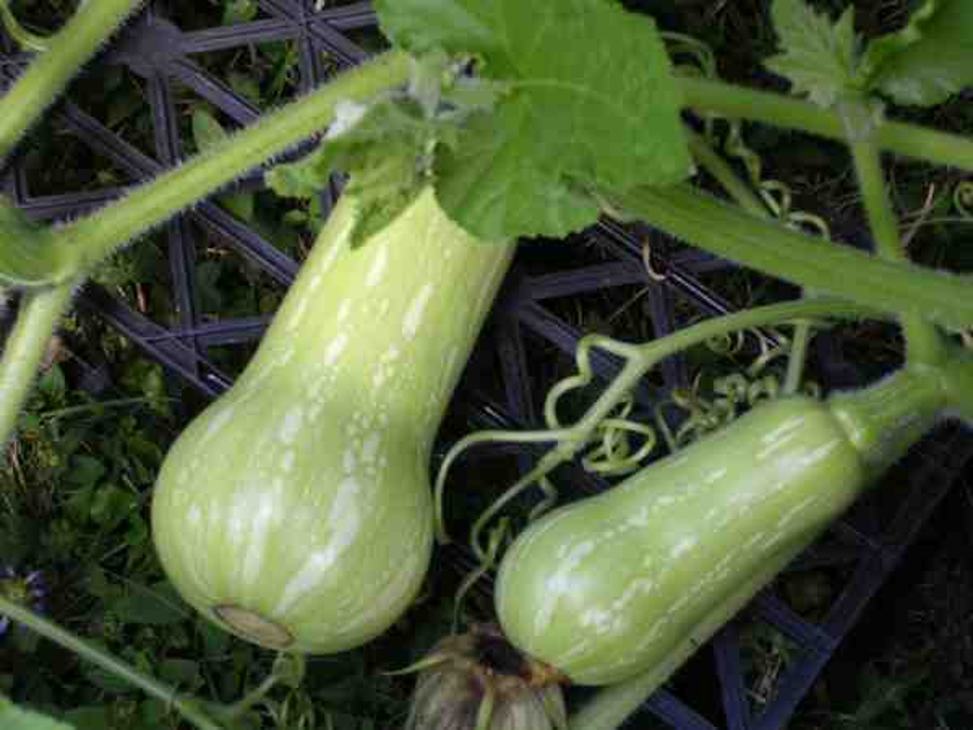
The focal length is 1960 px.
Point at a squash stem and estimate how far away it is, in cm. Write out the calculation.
Position in the image: (224, 163)
Edge pixels: (72, 250), (406, 59)
Apparent size = √((406 - 72)² + (250 - 59)²) = 385 px
Real size ≈ 14.7 cm
Distance from the camera = focal length × real size / apparent size = 1960 × 14.7 / 385 = 74.8 cm
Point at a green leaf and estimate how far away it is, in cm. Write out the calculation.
Position in the image: (368, 161)
Edge pixels: (278, 193), (445, 125)
Apparent size = √((445 - 278)² + (193 - 125)²) = 180 px
Real size ≈ 5.6 cm
Distance from the camera = focal length × real size / apparent size = 1960 × 5.6 / 180 = 61.0 cm
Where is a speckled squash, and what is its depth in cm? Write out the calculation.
Position in the image: (328, 440)
Edge pixels: (240, 635), (438, 210)
Apparent size = √((438 - 240)² + (635 - 210)²) = 469 px
Real size ≈ 18.7 cm
Distance from the camera = focal length × real size / apparent size = 1960 × 18.7 / 469 = 78.1 cm
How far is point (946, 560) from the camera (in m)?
0.951
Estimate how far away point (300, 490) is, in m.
0.762
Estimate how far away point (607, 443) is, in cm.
81.2
